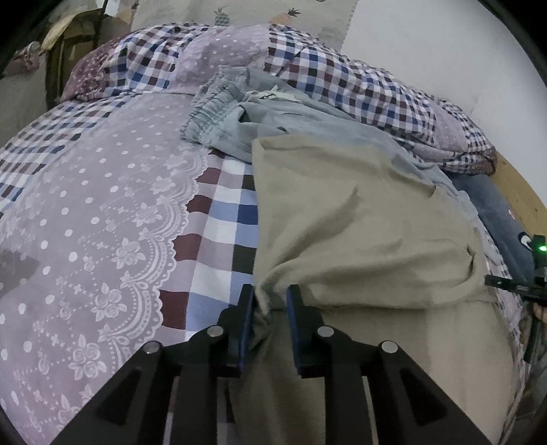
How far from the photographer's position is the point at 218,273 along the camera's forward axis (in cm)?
13.7

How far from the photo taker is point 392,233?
202mm

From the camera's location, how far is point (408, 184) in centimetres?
29.1

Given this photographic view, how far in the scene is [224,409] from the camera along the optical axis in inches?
3.09

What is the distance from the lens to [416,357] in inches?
4.68

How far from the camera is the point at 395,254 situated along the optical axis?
6.85 inches

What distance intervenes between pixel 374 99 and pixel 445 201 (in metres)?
0.38

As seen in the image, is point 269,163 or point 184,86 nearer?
point 269,163

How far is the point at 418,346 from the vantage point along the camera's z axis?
0.13 m

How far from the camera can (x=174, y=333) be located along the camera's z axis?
3.99 inches

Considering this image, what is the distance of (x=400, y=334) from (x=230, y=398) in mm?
136

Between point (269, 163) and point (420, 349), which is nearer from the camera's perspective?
point (420, 349)

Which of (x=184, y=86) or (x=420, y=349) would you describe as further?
(x=184, y=86)

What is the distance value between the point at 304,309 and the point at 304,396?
5.6cm

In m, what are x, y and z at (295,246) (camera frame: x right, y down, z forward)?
(0.019, 0.006, 0.152)

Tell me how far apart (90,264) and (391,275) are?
24.1cm

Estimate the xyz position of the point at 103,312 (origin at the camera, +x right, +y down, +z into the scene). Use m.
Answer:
(-0.101, 0.046, 0.093)
